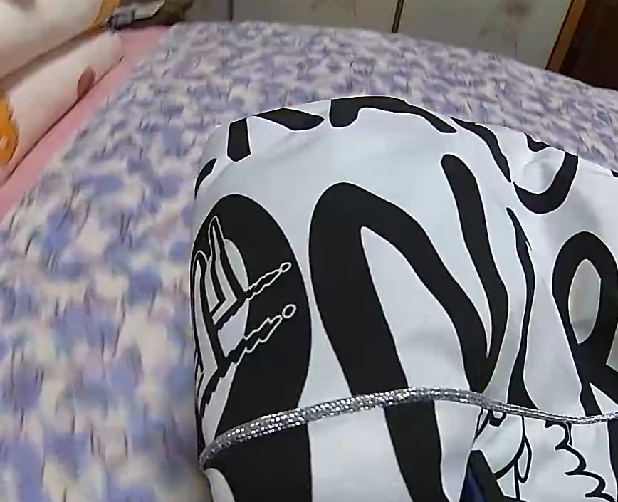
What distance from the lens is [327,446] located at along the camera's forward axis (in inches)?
2.84

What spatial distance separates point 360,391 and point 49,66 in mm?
925

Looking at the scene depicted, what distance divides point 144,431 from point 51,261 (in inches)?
10.03

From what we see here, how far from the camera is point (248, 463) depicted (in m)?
0.07

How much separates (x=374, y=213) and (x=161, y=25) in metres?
1.60

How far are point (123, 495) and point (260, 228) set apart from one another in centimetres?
30.7

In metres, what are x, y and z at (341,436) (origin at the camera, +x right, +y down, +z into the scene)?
(0.005, 0.033, 0.073)

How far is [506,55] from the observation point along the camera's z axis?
65.22 inches

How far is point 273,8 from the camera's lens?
1.65 metres

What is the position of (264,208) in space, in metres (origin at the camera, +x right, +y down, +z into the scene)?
(-0.012, -0.012, 0.120)

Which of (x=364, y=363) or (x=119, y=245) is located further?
(x=119, y=245)

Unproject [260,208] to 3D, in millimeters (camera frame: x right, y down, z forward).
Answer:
(-13, -12, 120)

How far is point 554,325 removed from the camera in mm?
144

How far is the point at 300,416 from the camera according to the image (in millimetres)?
77

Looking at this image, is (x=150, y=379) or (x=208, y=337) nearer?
(x=208, y=337)

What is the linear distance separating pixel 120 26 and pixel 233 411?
1.60m

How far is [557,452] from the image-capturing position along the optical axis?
11.7 cm

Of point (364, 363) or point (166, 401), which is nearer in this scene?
point (364, 363)

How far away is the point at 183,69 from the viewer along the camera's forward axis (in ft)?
2.90

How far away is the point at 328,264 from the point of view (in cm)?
10.1

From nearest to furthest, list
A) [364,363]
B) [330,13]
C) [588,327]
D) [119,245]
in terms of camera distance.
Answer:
[364,363], [588,327], [119,245], [330,13]

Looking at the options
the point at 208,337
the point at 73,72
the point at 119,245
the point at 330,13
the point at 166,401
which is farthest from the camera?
the point at 330,13

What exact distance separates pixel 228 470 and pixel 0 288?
49.2 centimetres
